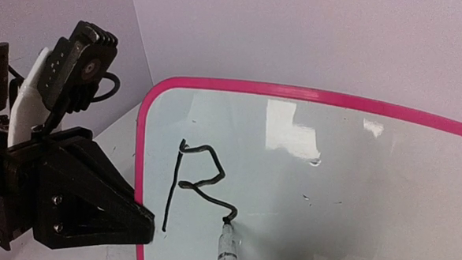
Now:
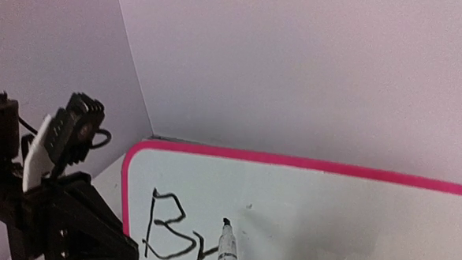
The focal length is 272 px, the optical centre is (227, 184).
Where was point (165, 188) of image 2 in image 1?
[198, 139]
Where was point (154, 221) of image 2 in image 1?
[180, 183]
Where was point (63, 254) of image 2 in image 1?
[56, 227]
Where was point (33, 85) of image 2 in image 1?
[27, 44]
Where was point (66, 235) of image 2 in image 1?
[61, 204]
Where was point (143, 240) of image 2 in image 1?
[162, 209]
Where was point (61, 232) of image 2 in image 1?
[54, 199]
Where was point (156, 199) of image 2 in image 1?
[184, 154]
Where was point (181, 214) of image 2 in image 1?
[219, 173]
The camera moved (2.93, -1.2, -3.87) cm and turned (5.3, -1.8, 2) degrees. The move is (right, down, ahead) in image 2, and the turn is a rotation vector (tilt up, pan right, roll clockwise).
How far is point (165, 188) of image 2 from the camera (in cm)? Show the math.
In image 1: (198, 139)
Lens distortion: small
Corrected for the turn = (198, 139) rotated by (-5.3, 1.8, -2) degrees = (206, 165)
Parallax in x = 206 - 165 = 41 px
Pixels from centre = 206 - 227 = -21 px
Depth = (focal length * move right - pixels from centre * move ahead) / parallax = (272 * 2.93 - (-21) * (-3.87)) / 41 = (796.96 - 81.27) / 41 = 715.69 / 41 = 17.5 cm
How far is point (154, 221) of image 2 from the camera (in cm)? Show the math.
In image 1: (180, 183)
Lens distortion: small
Corrected for the turn = (180, 183) rotated by (-5.3, 1.8, -2) degrees = (189, 210)
Parallax in x = 189 - 154 = 35 px
Pixels from centre = 189 - 227 = -38 px
Depth = (focal length * move right - pixels from centre * move ahead) / parallax = (272 * 2.93 - (-38) * (-3.87)) / 35 = (796.96 - 147.06) / 35 = 649.9 / 35 = 18.6 cm
